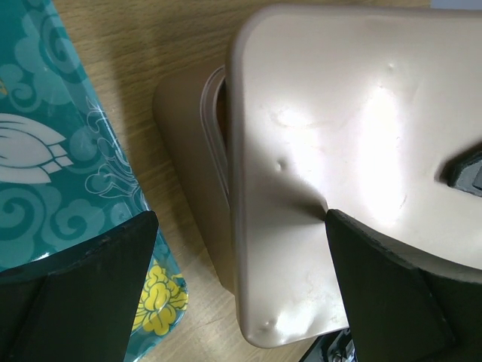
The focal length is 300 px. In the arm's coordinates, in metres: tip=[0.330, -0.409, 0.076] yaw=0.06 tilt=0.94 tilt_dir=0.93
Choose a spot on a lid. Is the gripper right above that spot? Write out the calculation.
Lid: pixel (355, 101)
Going straight down, the gripper lands at: (239, 218)
Offset right in the image ≈ 0.040 m
Offset up in the image ≈ 0.057 m
Image right, in the arm's axes = (cos(yaw), sin(yaw)) = (cos(0.06), sin(0.06)) = (0.998, 0.060)
Image up, in the arm's axes = (-sin(yaw), cos(yaw)) = (-0.060, 0.998)
Move = offset right × image right + offset up × image up = 0.040 × (0.998, 0.060) + 0.057 × (-0.060, 0.998) = (0.037, 0.059) m
New position = tip + move = (0.330, -0.409) + (0.037, 0.059) = (0.367, -0.350) m
Length of the move = √(0.037² + 0.059²) = 0.070 m
Lined up (within 0.02 m)? 0.070 ≥ 0.02, so no
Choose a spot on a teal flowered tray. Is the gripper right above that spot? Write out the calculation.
Teal flowered tray: pixel (69, 186)
Going straight down, the gripper lands at: (239, 218)
Offset right in the image ≈ -0.062 m
Offset up in the image ≈ 0.017 m
Image right, in the arm's axes = (cos(yaw), sin(yaw)) = (cos(0.06), sin(0.06)) = (0.998, 0.060)
Image up, in the arm's axes = (-sin(yaw), cos(yaw)) = (-0.060, 0.998)
Move = offset right × image right + offset up × image up = -0.062 × (0.998, 0.060) + 0.017 × (-0.060, 0.998) = (-0.063, 0.013) m
New position = tip + move = (0.330, -0.409) + (-0.063, 0.013) = (0.267, -0.396) m
Length of the move = √((-0.063)² + 0.013²) = 0.064 m
Lined up (within 0.02 m)? 0.064 ≥ 0.02, so no
